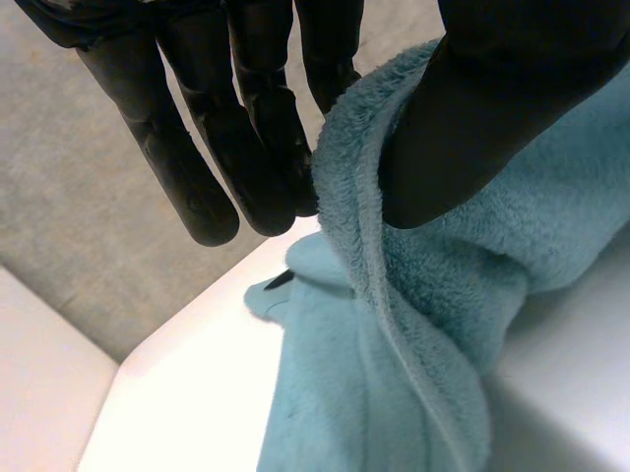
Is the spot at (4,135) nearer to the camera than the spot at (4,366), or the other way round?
The spot at (4,366)

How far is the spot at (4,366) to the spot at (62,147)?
326 mm

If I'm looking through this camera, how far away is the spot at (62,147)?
599 mm

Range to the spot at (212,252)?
695 mm

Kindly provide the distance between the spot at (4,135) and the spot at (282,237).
447 mm

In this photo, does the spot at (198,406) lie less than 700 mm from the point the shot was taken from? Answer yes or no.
Yes

